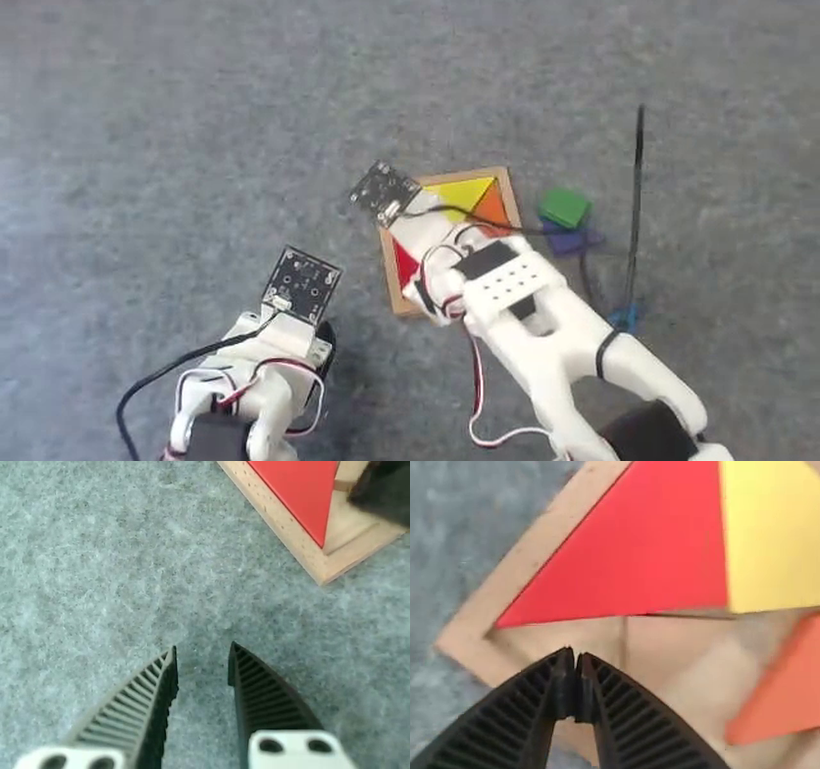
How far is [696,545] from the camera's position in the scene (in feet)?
0.449

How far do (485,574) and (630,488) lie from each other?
0.052 m

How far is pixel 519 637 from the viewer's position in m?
0.139

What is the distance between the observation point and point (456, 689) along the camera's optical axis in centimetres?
14.0

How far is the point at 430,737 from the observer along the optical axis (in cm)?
14.1

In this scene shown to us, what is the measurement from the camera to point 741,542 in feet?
0.456

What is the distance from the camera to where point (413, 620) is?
0.135m

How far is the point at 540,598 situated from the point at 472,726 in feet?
0.158

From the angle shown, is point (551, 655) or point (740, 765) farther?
point (740, 765)

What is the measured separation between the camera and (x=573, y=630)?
0.464 ft

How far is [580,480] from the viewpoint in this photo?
0.428 feet

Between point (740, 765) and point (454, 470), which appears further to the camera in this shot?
point (740, 765)

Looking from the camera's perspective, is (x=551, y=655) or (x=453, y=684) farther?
(x=453, y=684)

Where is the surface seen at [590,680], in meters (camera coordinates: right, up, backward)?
(-0.006, -0.017, -0.114)

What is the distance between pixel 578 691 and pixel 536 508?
5.8cm

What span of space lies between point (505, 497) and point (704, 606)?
7.1cm

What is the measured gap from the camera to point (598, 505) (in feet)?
0.432

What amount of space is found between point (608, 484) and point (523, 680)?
0.063 meters

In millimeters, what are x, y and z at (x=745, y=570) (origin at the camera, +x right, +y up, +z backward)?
(41, 14, -140)

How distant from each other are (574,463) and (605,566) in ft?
0.112

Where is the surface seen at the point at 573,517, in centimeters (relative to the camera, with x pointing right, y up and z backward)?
(-1.2, 2.9, -13.2)
